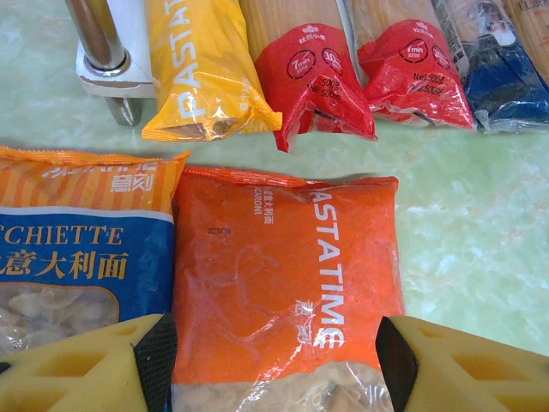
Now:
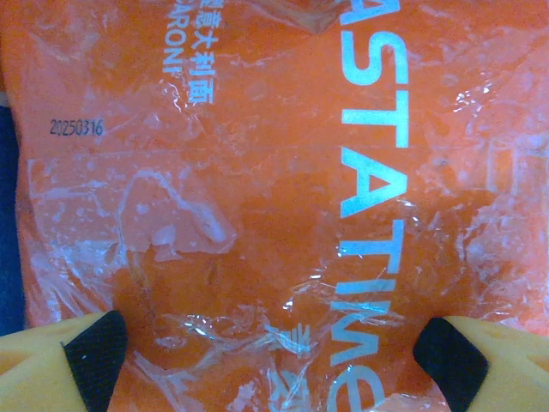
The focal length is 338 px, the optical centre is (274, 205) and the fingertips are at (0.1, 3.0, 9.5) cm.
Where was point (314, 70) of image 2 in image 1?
[306, 214]
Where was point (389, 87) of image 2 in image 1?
[330, 221]
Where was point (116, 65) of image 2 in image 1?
[235, 210]
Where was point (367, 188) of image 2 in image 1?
[327, 252]
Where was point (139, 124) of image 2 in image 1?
[246, 229]
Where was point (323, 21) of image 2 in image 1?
[307, 200]
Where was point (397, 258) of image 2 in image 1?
[341, 277]
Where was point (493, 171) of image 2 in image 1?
[368, 249]
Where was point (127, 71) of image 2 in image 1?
[240, 213]
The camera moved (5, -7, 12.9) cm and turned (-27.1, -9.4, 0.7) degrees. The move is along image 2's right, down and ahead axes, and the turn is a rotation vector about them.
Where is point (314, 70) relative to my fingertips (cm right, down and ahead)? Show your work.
Match in image 1: (306, 214)
Lens distortion: small
Corrected for the turn = (306, 214) rotated by (27.1, 9.4, -0.7) degrees = (370, 39)
Disparity in x = 370 - 314 = 56 px
Pixels from centre = 370 - 274 = 96 px
Depth = (focal length * move right - pixels from centre * move ahead) / disparity = (338 * 5 - 96 * 12.9) / 56 = (1690 - 1238.4) / 56 = 451.6 / 56 = 8.1 cm
Right of the camera = (x - centre x) * depth / focal length = (314 - 274) * 8.1 / 338 = 1.0 cm
Down from the camera = (y - centre y) * depth / focal length = (70 - 205) * 8.1 / 338 = -3.2 cm
From the fingertips = (right, down, depth) - fingertips = (1.0, -3.2, 8.1) - (0.1, 3.0, 9.5) = (0.9, -6.2, -1.4) cm
Would the fingertips close on that exact spot? no
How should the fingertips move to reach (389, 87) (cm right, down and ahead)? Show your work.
Match in image 1: (330, 221)
Lens distortion: small
Corrected for the turn = (330, 221) rotated by (27.1, 9.4, -0.7) degrees = (398, 47)
Disparity in y = 47 - 87 = -40 px
Pixels from centre = 47 - 205 = -158 px
Depth = (focal length * move down - pixels from centre * move ahead) / disparity = (338 * (-7) - (-158) * 12.9) / (-40) = (-2366 - (-2038.2)) / (-40) = -327.8 / (-40) = 8.2 cm
Right of the camera = (x - centre x) * depth / focal length = (389 - 274) * 8.2 / 338 = 2.8 cm
Down from the camera = (y - centre y) * depth / focal length = (87 - 205) * 8.2 / 338 = -2.9 cm
From the fingertips = (right, down, depth) - fingertips = (2.8, -2.9, 8.2) - (0.1, 3.0, 9.5) = (2.7, -5.9, -1.3) cm
Would the fingertips close on that exact spot? no
